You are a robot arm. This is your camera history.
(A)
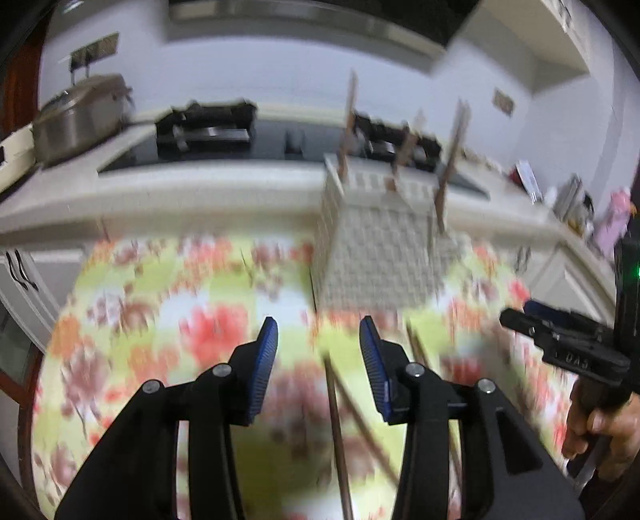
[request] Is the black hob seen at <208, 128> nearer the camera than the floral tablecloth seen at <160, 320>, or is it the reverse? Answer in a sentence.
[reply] Of the black hob seen at <208, 128> and the floral tablecloth seen at <160, 320>, the camera is closer to the floral tablecloth.
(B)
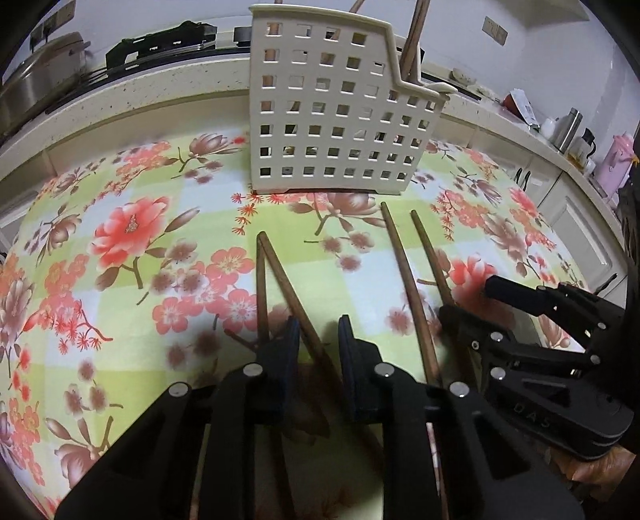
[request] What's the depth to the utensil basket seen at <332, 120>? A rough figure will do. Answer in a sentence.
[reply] The depth of the utensil basket seen at <332, 120> is 150 mm.
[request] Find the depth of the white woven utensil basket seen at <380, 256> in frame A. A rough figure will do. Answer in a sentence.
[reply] The z-distance from the camera to the white woven utensil basket seen at <380, 256> in frame A is 219 mm.
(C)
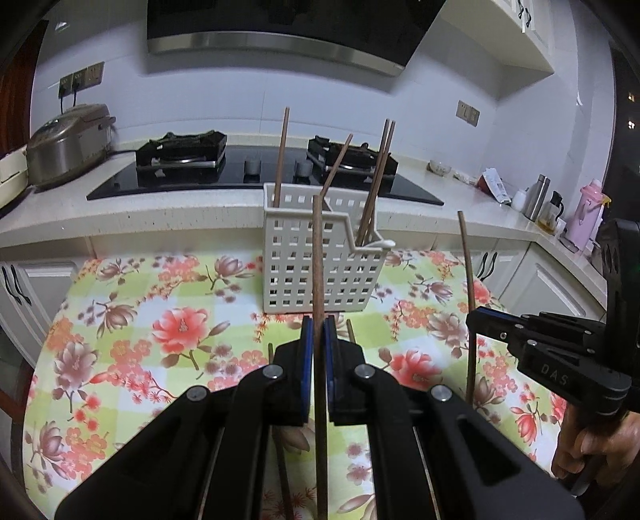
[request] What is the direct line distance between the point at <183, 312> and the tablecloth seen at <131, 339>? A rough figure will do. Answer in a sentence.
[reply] The real-world distance between the point at <183, 312> and the tablecloth seen at <131, 339> is approximately 83 mm.
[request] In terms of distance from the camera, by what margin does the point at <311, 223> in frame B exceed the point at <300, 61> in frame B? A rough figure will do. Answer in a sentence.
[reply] The point at <311, 223> in frame B is more remote from the camera than the point at <300, 61> in frame B by 71 mm.
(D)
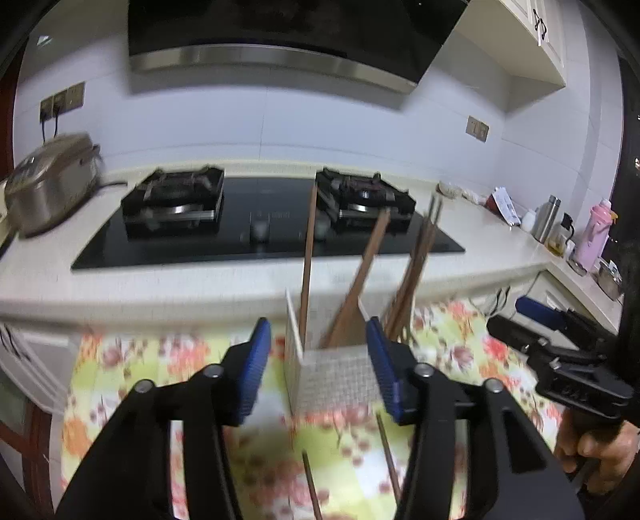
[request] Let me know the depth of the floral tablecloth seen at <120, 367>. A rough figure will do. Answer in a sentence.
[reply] The depth at the floral tablecloth seen at <120, 367> is 250 mm.
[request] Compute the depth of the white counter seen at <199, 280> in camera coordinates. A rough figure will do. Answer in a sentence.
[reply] The camera is separated from the white counter seen at <199, 280> by 302 mm.
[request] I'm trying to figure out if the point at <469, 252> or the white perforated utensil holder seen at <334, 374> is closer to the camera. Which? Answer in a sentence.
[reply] Out of the point at <469, 252> and the white perforated utensil holder seen at <334, 374>, closest to the camera is the white perforated utensil holder seen at <334, 374>.
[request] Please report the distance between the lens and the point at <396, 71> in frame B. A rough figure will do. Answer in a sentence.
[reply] Measured from the camera, the point at <396, 71> in frame B is 118 mm away.
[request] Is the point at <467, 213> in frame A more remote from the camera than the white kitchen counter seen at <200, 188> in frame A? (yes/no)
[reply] yes
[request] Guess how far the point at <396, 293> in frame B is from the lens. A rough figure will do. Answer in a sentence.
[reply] The z-distance from the camera to the point at <396, 293> in frame B is 155 mm.
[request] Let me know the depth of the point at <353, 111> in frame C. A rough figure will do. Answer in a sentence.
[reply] The point at <353, 111> in frame C sits 836 mm from the camera.
